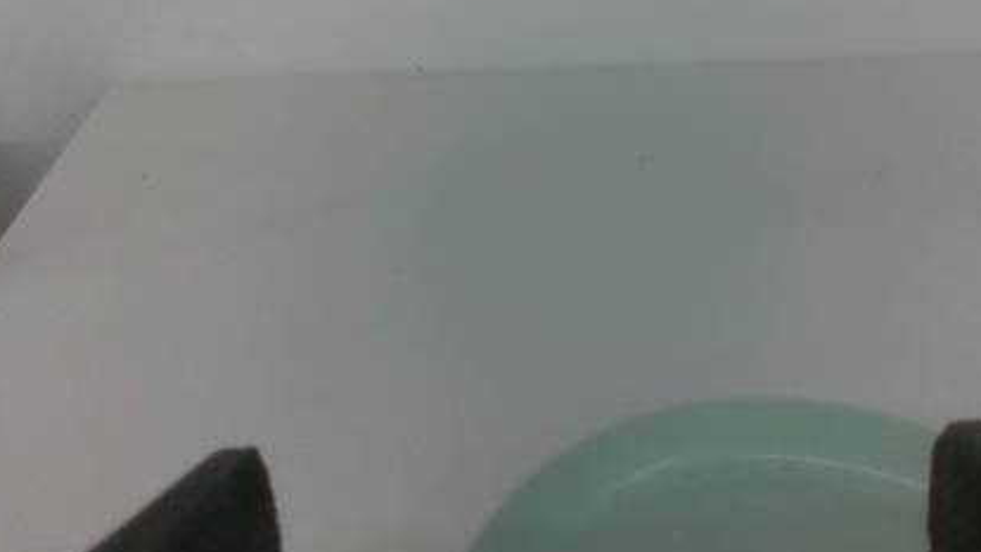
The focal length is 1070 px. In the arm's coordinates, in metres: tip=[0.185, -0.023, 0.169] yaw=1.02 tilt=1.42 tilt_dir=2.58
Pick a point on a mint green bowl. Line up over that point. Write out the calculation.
Mint green bowl: pixel (707, 541)
Where the gripper would land: below the picture
Error right in the picture ≈ 0.041 m
Error up in the picture ≈ 0.136 m
Picture right, in the arm's axes = (cos(yaw), sin(yaw)) = (cos(1.02), sin(1.02)) = (0.523, 0.852)
Picture up, in the arm's axes = (-sin(yaw), cos(yaw)) = (-0.852, 0.523)
Move = error right × picture right + error up × picture up = 0.041 × (0.523, 0.852) + 0.136 × (-0.852, 0.523) = (-0.094, 0.106) m
Target = tip + move = (0.185, -0.023) + (-0.094, 0.106) = (0.091, 0.083) m
Length of the move = √((-0.094)² + 0.106²) = 0.142 m
Lined up before the move (within 0.02 m)? 0.142 ≥ 0.02, so no
